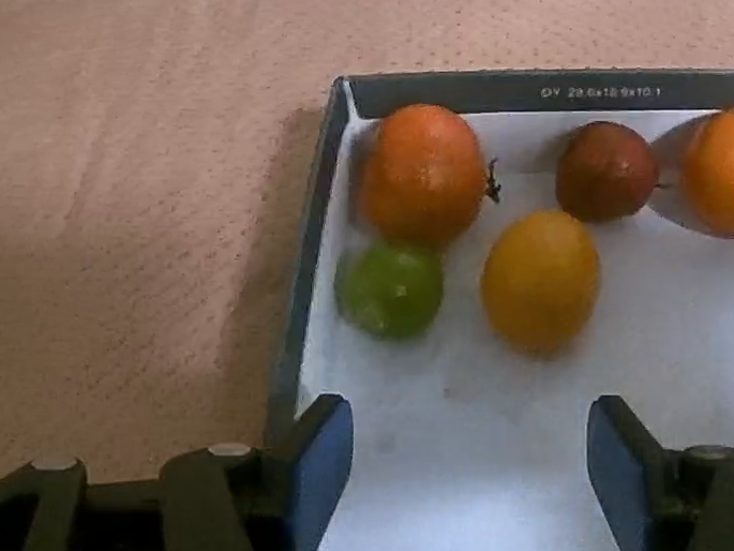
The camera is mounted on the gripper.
How wide is the dark red fruit at (x=601, y=167) where the fingers would close on it? 3.2 cm
I'd like to know the width of the green lime at (x=390, y=288). 2.9 cm
The dark red fruit at (x=601, y=167) or the salmon chair seat at (x=99, y=196), farther from camera? the salmon chair seat
